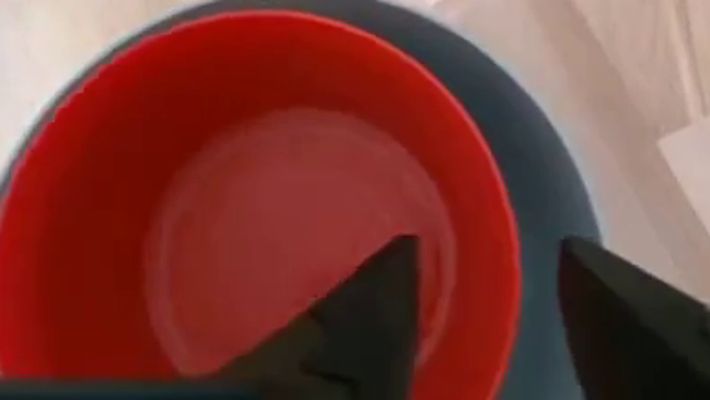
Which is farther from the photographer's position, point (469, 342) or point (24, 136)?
point (24, 136)

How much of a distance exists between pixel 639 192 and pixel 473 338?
8.2 centimetres

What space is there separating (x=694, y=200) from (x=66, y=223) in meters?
0.186

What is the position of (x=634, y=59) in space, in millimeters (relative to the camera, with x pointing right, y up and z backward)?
(94, 47, -187)

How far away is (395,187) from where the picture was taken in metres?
0.176

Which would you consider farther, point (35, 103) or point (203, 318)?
point (35, 103)

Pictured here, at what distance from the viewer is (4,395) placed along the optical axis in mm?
40

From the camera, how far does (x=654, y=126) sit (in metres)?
0.184

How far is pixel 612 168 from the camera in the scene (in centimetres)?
18.6

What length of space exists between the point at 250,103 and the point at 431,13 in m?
0.071

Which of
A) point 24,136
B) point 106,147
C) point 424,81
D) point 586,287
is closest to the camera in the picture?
point 586,287

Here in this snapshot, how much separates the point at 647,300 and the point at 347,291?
1.58 inches

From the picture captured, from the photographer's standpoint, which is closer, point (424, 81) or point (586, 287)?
point (586, 287)

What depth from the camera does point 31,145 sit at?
15.7 cm

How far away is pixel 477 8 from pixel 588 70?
0.044 m

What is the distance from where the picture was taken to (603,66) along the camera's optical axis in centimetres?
18.9

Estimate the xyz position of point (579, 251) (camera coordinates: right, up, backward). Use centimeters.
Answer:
(3.7, -0.8, -9.4)

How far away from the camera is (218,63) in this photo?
0.538ft

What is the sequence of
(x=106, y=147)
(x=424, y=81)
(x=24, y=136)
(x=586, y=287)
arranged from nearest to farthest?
(x=586, y=287), (x=424, y=81), (x=106, y=147), (x=24, y=136)

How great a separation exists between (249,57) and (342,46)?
0.090 ft

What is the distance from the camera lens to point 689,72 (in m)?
0.183

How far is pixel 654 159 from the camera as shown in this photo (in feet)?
0.601

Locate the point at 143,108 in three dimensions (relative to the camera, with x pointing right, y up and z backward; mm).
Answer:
(-56, 25, -167)
